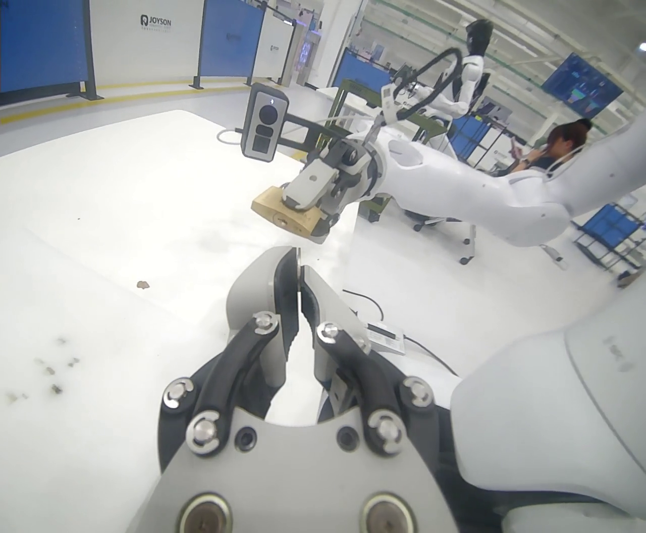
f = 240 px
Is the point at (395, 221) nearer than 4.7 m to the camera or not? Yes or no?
yes

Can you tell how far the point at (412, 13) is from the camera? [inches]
Roughly 144.6 in from the viewpoint.

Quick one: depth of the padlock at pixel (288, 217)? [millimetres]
I'd estimate 162 mm.

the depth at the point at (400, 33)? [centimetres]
Depth: 393.7 cm.

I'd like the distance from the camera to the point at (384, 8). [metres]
Somewhere near 3.780 m.

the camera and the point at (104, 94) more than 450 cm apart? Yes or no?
no

